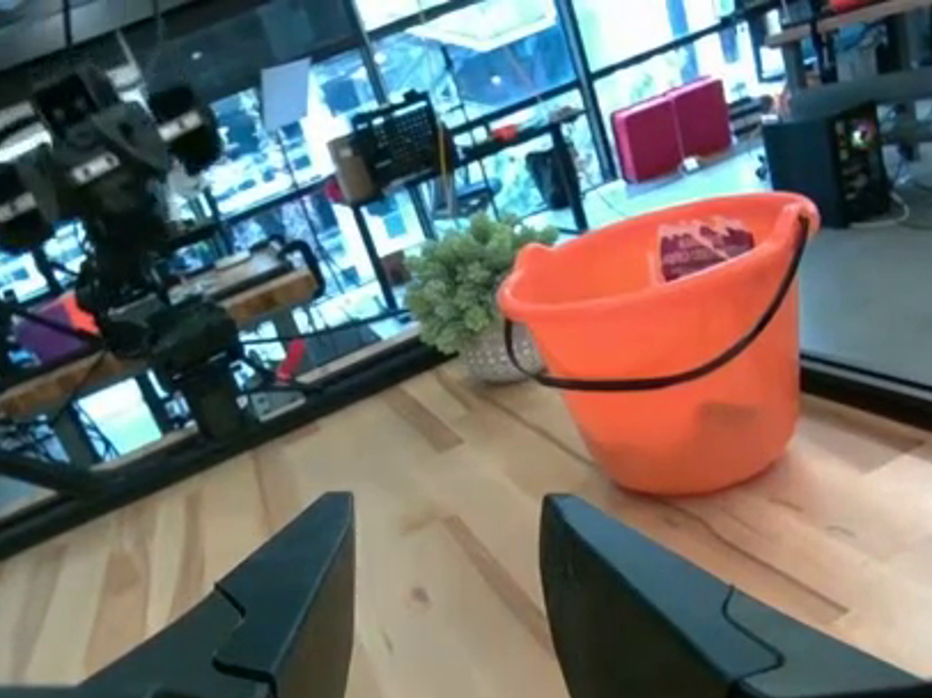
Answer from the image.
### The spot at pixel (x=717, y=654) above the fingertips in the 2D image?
no

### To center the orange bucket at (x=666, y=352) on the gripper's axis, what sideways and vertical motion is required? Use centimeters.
11.6 centimetres to the right; 4.3 centimetres down

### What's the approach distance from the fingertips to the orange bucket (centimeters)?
24.1 centimetres

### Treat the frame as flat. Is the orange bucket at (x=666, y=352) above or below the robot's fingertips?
above

